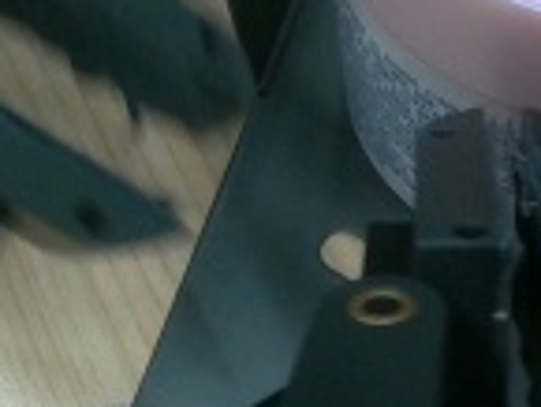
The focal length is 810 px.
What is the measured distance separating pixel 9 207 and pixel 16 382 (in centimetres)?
6.1

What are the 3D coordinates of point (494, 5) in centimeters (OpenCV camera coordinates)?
(2.2, -1.9, 7.6)

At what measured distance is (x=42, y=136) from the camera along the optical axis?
0.103 meters

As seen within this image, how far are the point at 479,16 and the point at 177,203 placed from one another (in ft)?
0.312

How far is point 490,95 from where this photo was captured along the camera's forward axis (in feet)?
0.291

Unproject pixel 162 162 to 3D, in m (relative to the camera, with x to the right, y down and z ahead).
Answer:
(-0.021, -0.008, 0.169)

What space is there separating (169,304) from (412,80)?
0.245 ft

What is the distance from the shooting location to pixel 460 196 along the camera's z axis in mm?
79

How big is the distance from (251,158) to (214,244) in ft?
0.063

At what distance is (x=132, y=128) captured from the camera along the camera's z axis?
174 millimetres

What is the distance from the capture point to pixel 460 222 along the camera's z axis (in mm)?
76

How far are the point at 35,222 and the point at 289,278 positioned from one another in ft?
0.197

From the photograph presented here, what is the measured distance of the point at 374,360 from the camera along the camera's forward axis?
0.064 m

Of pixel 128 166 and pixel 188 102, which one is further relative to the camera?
pixel 128 166

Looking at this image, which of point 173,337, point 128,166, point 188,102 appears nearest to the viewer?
point 188,102

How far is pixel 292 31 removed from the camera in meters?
0.176

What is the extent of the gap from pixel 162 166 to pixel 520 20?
0.104m

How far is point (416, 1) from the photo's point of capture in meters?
0.084

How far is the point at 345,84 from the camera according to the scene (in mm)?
169

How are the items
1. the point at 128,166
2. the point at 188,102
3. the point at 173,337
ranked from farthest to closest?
the point at 128,166, the point at 173,337, the point at 188,102

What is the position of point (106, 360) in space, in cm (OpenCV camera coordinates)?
(-2.8, 2.7, 15.2)
